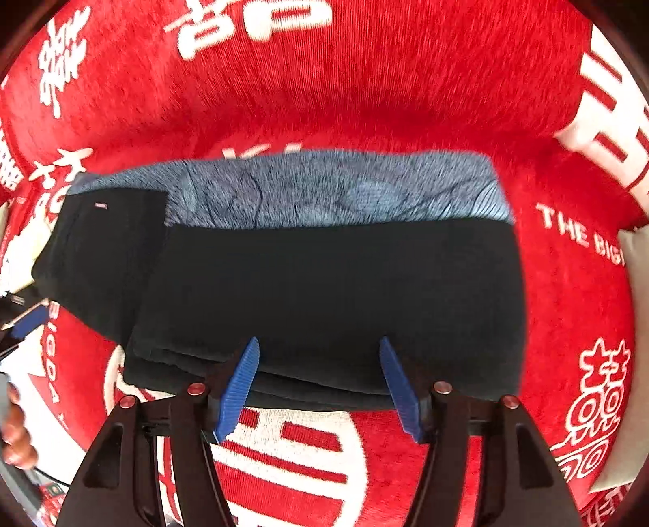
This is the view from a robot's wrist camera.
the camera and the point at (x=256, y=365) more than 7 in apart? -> No
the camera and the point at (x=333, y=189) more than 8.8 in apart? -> No
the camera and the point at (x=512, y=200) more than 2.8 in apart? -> Yes
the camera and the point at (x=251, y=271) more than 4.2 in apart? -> Yes
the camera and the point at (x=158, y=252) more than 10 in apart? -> No
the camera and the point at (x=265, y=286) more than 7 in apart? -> No
